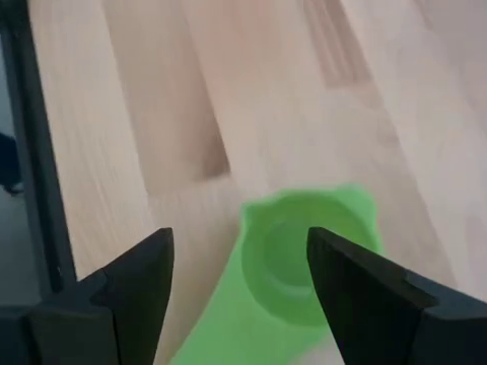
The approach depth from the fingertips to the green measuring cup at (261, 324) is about 0.9 cm.
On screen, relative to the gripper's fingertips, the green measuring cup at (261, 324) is lower.
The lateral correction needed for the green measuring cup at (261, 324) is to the right.
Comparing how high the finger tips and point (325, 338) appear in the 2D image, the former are higher.
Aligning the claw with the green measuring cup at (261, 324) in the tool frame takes 1.1 cm right and 4.5 cm down.
